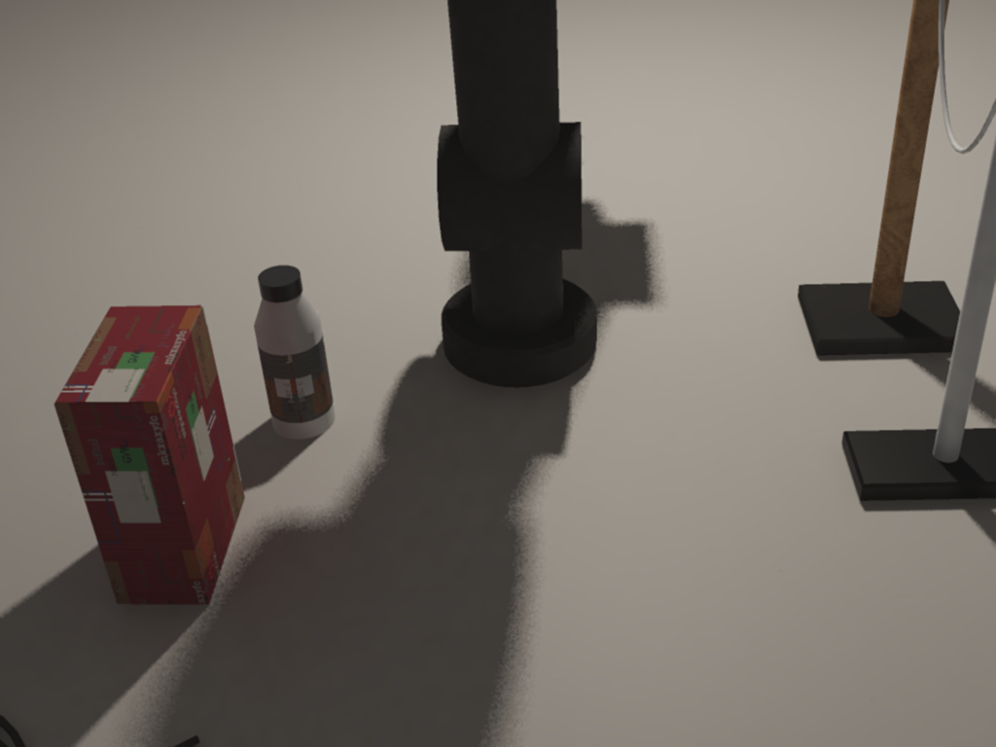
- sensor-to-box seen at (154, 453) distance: 71.3 cm.
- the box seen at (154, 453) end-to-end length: 19.1 cm.
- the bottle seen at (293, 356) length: 13.2 cm.
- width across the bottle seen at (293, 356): 4.7 cm.
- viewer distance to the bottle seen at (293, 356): 87.8 cm.
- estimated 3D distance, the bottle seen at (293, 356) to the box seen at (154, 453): 18.2 cm.
